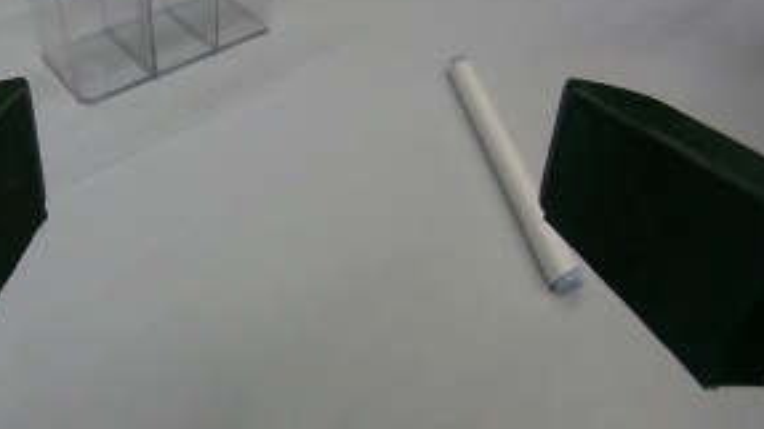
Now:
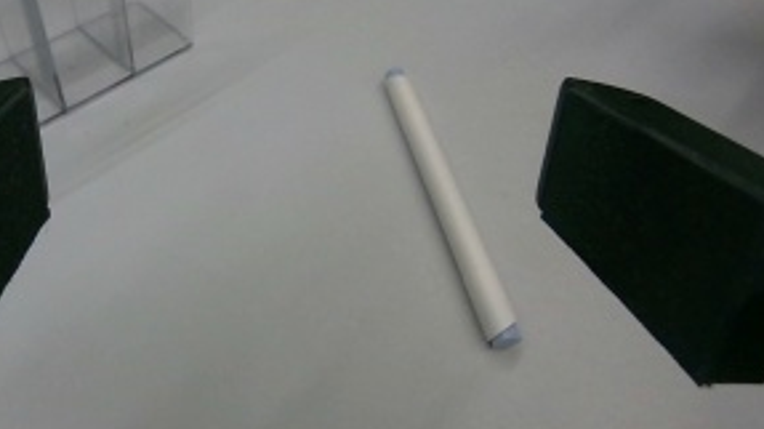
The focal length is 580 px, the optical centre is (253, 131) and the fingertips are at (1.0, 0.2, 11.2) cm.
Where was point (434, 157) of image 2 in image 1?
[497, 129]
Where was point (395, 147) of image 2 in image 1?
[458, 124]
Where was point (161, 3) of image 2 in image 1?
out of view
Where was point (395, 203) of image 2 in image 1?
[459, 169]
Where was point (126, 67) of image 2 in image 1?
[209, 44]
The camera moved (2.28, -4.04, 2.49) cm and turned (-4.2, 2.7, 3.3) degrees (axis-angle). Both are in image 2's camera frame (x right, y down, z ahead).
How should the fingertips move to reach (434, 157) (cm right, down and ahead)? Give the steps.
Same point in image 1: (497, 129)
Lens distortion: small
Corrected for the turn = (497, 129) rotated by (4.2, -2.7, -3.3) degrees = (465, 74)
Shift in y = 74 - 157 = -83 px
Pixels from centre = 74 - 131 = -57 px
Depth = (focal length · move down - pixels from centre · move ahead) / shift = (580 · (-4.04) - (-57) · 2.49) / (-83) = (-2343.2 - (-141.93)) / (-83) = -2201.27 / (-83) = 26.5 cm
Right of the camera = (x - centre x) · depth / focal length = (434 - 253) · 26.5 / 580 = 8.3 cm
Down from the camera = (y - centre y) · depth / focal length = (157 - 131) · 26.5 / 580 = 1.2 cm
From the fingertips = (right, down, depth) - fingertips = (8.3, 1.2, 26.5) - (1.0, 0.2, 11.2) = (7.3, 1.0, 15.3) cm
Between the fingers? no
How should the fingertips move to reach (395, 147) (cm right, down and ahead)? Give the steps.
Same point in image 1: (458, 124)
Lens distortion: small
Corrected for the turn = (458, 124) rotated by (4.2, -2.7, -3.3) degrees = (427, 71)
Shift in y = 71 - 147 = -76 px
Pixels from centre = 71 - 131 = -60 px
Depth = (focal length · move down - pixels from centre · move ahead) / shift = (580 · (-4.04) - (-60) · 2.49) / (-76) = (-2343.2 - (-149.4)) / (-76) = -2193.8 / (-76) = 28.9 cm
Right of the camera = (x - centre x) · depth / focal length = (395 - 253) · 28.9 / 580 = 7.1 cm
Down from the camera = (y - centre y) · depth / focal length = (147 - 131) · 28.9 / 580 = 0.8 cm
From the fingertips = (right, down, depth) - fingertips = (7.1, 0.8, 28.9) - (1.0, 0.2, 11.2) = (6.1, 0.6, 17.7) cm
Between the fingers? no
